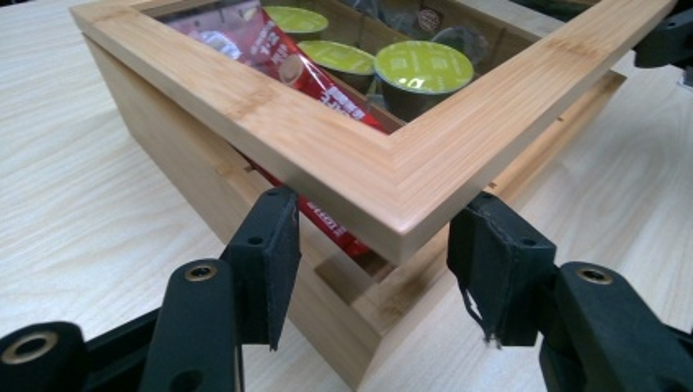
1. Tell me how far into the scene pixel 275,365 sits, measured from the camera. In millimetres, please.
~163 mm
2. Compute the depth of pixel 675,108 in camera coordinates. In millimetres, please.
~334 mm
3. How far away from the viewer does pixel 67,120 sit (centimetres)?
~25.8 cm
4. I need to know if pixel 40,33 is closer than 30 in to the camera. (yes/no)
yes
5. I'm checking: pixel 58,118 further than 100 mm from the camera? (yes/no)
yes
